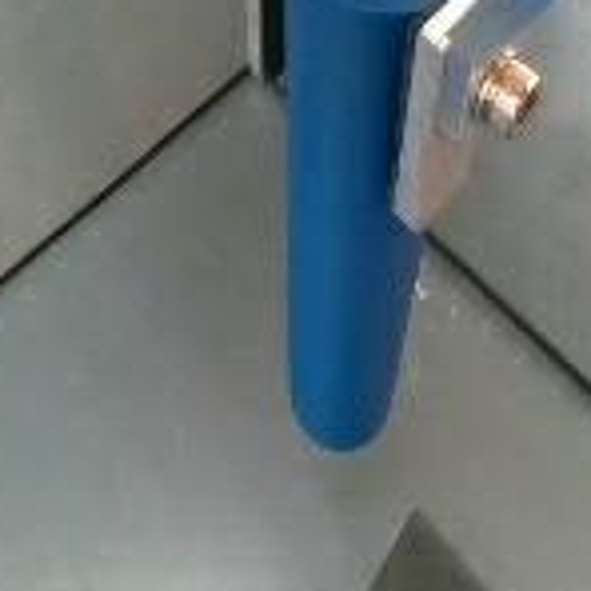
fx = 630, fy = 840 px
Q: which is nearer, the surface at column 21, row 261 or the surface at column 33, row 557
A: the surface at column 33, row 557
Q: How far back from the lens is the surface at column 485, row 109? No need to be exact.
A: 11 centimetres
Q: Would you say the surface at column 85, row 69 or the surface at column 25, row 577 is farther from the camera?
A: the surface at column 85, row 69
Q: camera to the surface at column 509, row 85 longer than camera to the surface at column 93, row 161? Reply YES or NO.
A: NO
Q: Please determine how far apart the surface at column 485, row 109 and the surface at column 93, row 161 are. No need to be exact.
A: 34 centimetres
